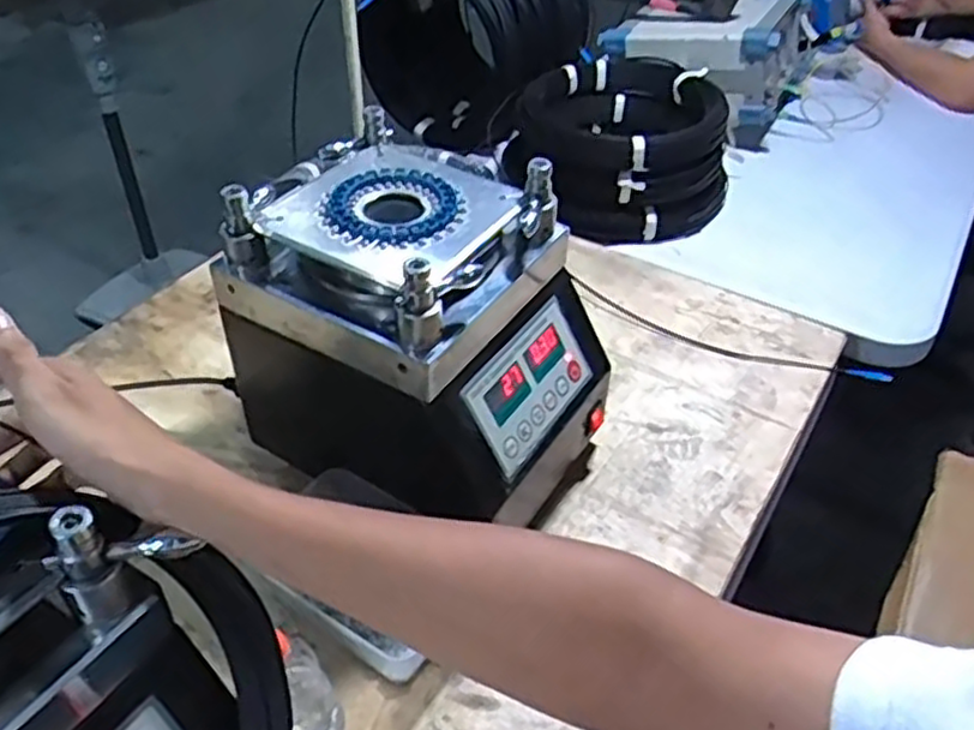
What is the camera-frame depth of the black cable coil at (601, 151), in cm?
122.0
